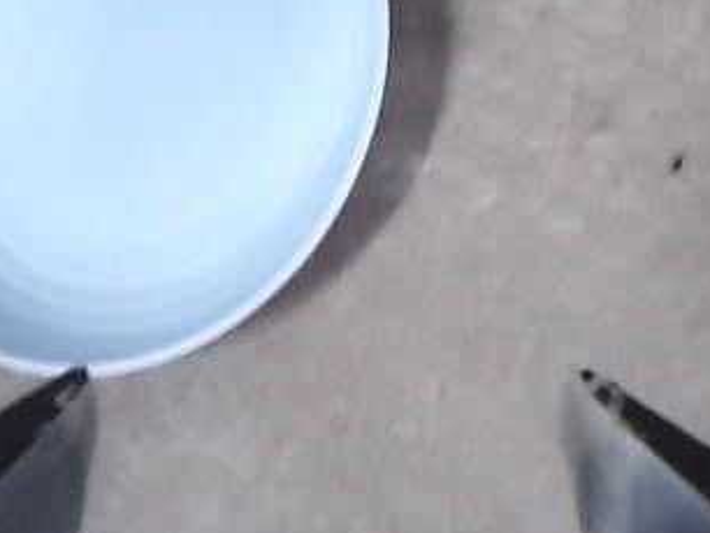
Given 0.2 m, is the point at column 196, row 504 nearer the camera than that? Answer yes or no. No
How far into the scene is the point at column 61, row 193, counting from the camera? About 0.356 m
From where this photo was taken, how far away is the point at column 606, row 295? About 0.299 m
From the camera, how far is the point at column 12, row 188? About 0.362 m
the depth at the point at column 70, row 232? About 0.354 m
Give me the range from the camera to the point at column 291, row 63. About 0.334 m
Say how far the point at column 337, row 40 is from the point at column 61, row 193. About 0.110 m
Estimate the distance from the camera to the point at column 337, row 40. About 0.326 m
